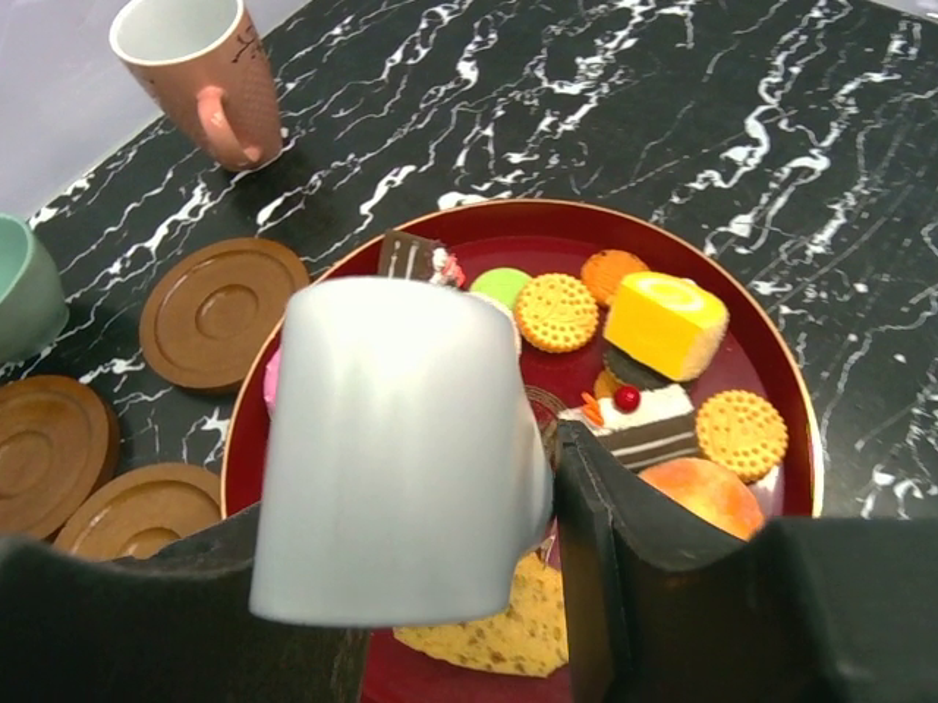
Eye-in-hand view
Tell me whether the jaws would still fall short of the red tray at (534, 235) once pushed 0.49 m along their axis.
No
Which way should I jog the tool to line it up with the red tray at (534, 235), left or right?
My answer: right.
